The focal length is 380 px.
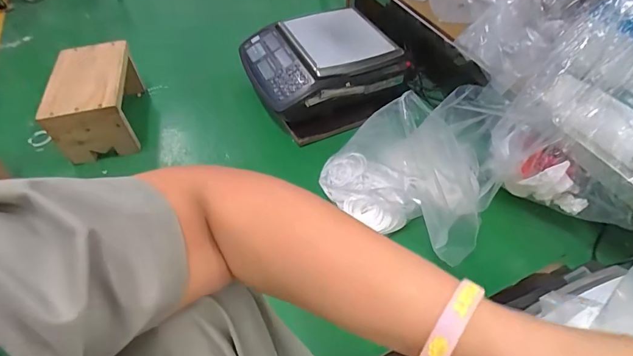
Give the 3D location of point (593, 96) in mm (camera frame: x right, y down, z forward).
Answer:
(458, -136, 629)

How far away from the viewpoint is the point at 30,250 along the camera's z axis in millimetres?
176

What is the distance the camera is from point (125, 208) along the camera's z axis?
8.54 inches

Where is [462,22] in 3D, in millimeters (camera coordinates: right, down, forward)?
(397, -423, 1031)

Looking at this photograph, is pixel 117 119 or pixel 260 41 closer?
pixel 117 119

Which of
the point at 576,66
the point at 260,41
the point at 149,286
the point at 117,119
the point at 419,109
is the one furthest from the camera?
the point at 260,41

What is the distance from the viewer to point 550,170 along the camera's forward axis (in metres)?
0.70

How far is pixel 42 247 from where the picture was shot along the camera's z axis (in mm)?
179

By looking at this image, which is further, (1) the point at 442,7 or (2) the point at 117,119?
(1) the point at 442,7

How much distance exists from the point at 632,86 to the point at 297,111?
64.8cm

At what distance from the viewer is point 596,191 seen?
0.67 metres

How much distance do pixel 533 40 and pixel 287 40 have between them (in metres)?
0.58

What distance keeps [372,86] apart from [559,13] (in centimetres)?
43.4

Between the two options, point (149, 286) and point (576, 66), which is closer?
point (149, 286)

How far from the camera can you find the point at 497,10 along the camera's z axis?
2.681ft

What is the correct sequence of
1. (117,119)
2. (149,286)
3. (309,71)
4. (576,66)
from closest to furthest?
(149,286) < (576,66) < (117,119) < (309,71)

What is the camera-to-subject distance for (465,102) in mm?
637

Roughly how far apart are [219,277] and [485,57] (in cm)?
75.1

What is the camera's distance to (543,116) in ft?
2.13

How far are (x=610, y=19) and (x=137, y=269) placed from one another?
0.78 metres

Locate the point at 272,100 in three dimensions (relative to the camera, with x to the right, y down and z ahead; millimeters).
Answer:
(-111, -192, 952)

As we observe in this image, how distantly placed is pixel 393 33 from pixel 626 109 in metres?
0.77

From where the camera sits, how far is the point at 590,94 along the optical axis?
628 mm
